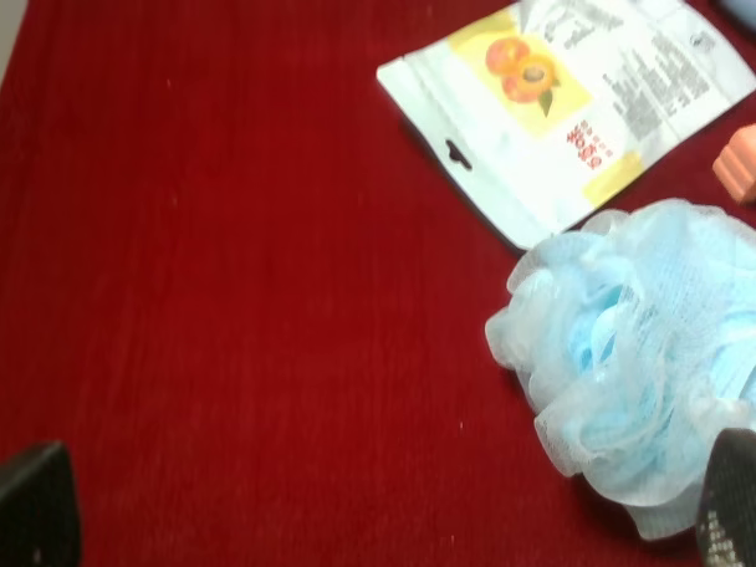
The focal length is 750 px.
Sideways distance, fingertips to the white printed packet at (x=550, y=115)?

10.3 cm right.

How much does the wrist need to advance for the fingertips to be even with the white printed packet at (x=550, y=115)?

33.3 cm.

